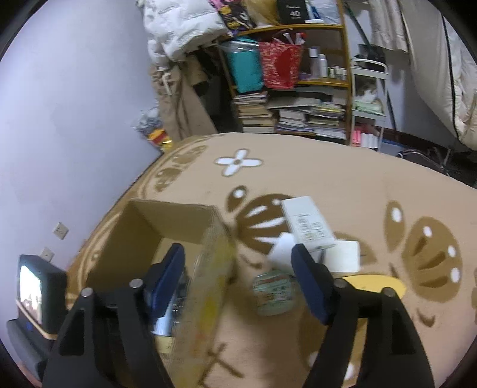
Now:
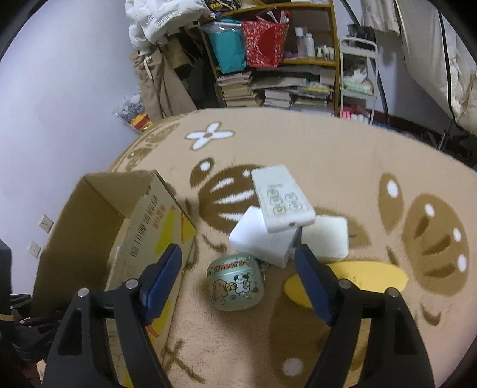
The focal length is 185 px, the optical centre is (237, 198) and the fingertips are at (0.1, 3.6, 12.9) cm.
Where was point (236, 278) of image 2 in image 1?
[275, 289]
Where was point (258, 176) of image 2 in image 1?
[287, 205]
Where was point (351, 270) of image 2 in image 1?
[360, 282]
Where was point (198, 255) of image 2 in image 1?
[238, 271]
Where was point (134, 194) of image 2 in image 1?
[189, 222]
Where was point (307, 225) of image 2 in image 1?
[330, 248]
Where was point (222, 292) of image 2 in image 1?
[263, 301]
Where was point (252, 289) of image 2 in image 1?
[288, 297]
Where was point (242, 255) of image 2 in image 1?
[279, 272]
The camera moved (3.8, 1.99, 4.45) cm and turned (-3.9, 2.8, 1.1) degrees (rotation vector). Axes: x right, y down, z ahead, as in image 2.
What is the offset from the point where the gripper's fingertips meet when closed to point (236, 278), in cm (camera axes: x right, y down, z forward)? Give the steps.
Same point in image 1: (275, 289)
Lens distortion: too large to triangulate
Depth by eye ≈ 16.1 cm
Right of the camera ≈ -0.1 cm
Down from the camera ≈ 7.4 cm
Offset = (right, down, depth) - fingertips = (-0.1, 7.4, 16.1) - (0.1, 3.6, 12.9) = (-0.2, 3.8, 3.2) cm
Is that point where the fingertips would close? no
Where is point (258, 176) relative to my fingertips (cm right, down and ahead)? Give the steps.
Same point in image 1: (287, 205)
Lens distortion: too large to triangulate
Depth by eye ≈ 23.4 cm
Right of the camera = (x - centre x) × depth / focal length = (258 - 237) × 23.4 / 185 = 2.7 cm
Down from the camera = (y - centre y) × depth / focal length = (176 - 198) × 23.4 / 185 = -2.8 cm
Offset = (right, down, depth) - fingertips = (2.7, -2.8, 23.4) - (0.1, 3.6, 12.9) = (2.6, -6.4, 10.5) cm
Is that point where the fingertips would close? no
